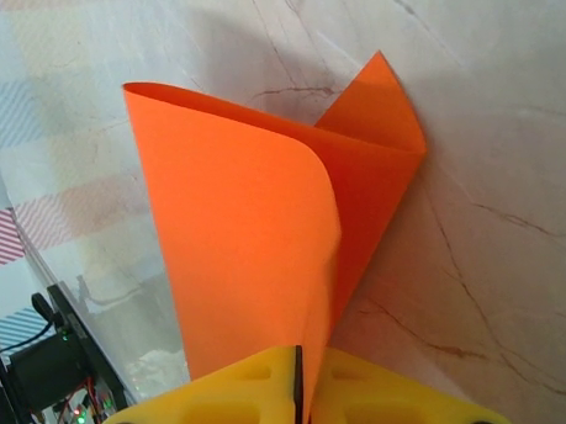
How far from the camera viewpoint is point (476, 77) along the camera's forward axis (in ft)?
0.22

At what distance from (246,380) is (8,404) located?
45.9 cm

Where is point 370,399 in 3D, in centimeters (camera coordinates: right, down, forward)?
(1.3, 2.7, 7.0)

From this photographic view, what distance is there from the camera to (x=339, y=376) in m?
0.08

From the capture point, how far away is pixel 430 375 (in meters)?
0.10

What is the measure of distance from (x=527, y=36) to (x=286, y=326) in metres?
0.08

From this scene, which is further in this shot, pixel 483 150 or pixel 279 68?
pixel 279 68

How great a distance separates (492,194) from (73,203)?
0.30 meters

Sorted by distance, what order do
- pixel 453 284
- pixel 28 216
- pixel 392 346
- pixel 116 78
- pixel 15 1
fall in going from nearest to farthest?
pixel 453 284
pixel 392 346
pixel 116 78
pixel 15 1
pixel 28 216

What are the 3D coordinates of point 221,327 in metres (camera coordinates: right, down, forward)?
(-0.018, 0.034, 0.145)

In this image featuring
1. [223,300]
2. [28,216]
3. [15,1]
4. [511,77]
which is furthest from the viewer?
[28,216]

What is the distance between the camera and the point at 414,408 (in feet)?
0.22

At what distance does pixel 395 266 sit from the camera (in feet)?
0.31

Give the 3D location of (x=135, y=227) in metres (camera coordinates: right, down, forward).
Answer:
(-0.069, 0.007, 0.227)

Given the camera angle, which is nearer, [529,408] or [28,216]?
[529,408]

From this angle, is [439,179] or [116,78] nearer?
[439,179]

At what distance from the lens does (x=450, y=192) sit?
7.7 cm

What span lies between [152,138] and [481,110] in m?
0.08

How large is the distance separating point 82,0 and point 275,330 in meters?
0.14

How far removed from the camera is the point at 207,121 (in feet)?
0.33

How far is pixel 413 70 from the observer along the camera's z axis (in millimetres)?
74

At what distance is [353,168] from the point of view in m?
0.08

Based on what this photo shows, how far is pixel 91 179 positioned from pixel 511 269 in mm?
234
